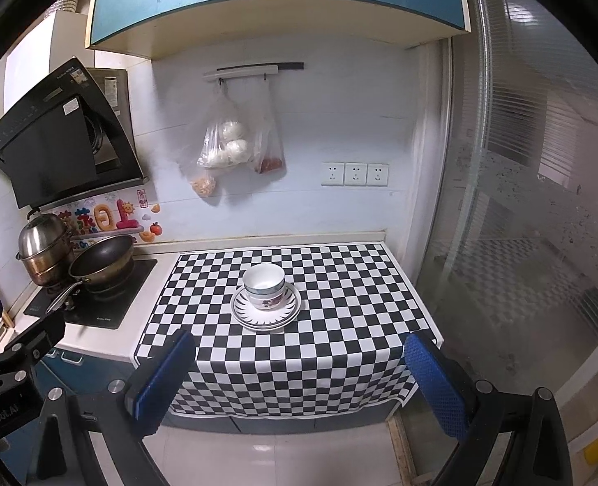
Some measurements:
checking depth order, the bowls at pixel (x=265, y=286) or the pan at pixel (x=102, y=256) nearer the camera?
the bowls

I'd like the distance from the camera to the cloth at pixel (x=342, y=329). Give it in millimetres.
676 millimetres

what depth is the spot at pixel (x=149, y=327) at
Give it in millimetres.
668 millimetres

